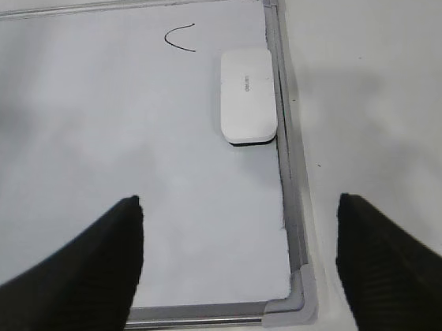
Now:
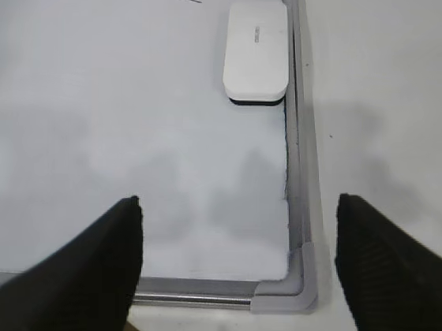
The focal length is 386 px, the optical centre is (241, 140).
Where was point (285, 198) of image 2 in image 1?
[283, 228]
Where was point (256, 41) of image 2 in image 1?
[247, 90]
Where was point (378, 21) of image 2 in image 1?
[353, 53]
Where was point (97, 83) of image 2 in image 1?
[113, 138]
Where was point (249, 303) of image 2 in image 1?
[260, 321]
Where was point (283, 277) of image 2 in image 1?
[287, 296]
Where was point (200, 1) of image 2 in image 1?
[194, 51]
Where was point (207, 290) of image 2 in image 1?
[225, 312]
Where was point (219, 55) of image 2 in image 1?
[215, 100]
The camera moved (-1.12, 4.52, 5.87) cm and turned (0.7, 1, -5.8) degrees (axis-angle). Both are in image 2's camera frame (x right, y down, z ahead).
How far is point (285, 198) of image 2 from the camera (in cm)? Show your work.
Same point in image 1: (283, 228)
Lens distortion: small
With the camera's turn undone = (283, 228) rotated by (-0.7, -1, 5.8) degrees = (267, 236)
Parallax in y = 236 - 198 = 38 px
Pixels from centre = 236 - 140 = 96 px
Depth = (focal length * move down - pixels from centre * move ahead) / parallax = (386 * 4.52 - 96 * 5.87) / 38 = (1744.72 - 563.52) / 38 = 1181.2 / 38 = 31.1 cm
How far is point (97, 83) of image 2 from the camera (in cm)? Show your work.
Same point in image 1: (113, 138)
Lens distortion: small
With the camera's turn undone = (113, 138) rotated by (-0.7, -1, 5.8) degrees = (106, 129)
Parallax in y = 129 - 83 = 46 px
Pixels from centre = 129 - 140 = -11 px
Depth = (focal length * move down - pixels from centre * move ahead) / parallax = (386 * 4.52 - (-11) * 5.87) / 46 = (1744.72 - (-64.57)) / 46 = 1809.29 / 46 = 39.3 cm
